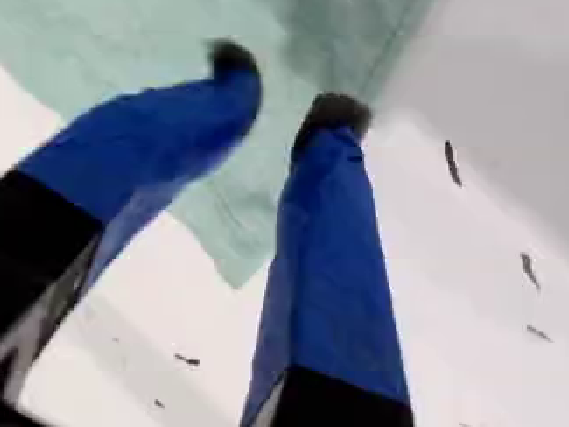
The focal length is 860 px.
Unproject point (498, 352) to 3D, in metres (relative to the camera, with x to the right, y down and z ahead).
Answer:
(0.063, 0.041, 0.252)

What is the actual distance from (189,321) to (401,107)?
14.0cm

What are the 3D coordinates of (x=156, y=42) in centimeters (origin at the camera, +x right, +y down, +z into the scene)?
(-4.0, -5.3, 26.6)

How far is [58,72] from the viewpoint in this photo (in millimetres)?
298

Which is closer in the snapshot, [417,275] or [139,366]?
[417,275]

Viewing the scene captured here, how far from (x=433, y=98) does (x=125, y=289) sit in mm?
170

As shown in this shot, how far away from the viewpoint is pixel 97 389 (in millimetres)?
399

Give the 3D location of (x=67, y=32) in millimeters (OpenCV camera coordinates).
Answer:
(-72, -60, 286)

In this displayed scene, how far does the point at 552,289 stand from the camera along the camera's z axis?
23.2cm

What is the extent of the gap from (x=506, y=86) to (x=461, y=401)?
0.105 metres

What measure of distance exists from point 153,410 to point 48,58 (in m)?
0.164

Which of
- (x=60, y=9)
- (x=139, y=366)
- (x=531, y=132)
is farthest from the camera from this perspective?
(x=139, y=366)

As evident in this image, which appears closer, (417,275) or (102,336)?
(417,275)

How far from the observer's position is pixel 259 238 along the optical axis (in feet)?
0.930

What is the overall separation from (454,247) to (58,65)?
150mm

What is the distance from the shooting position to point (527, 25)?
205 mm

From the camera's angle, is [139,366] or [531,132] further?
[139,366]

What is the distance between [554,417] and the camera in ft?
0.821

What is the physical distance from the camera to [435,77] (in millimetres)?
225

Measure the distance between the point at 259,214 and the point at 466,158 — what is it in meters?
0.076

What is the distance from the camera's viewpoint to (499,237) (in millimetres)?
235

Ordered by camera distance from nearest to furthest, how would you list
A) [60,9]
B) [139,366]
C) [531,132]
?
[531,132], [60,9], [139,366]

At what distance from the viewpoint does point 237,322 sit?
317 millimetres
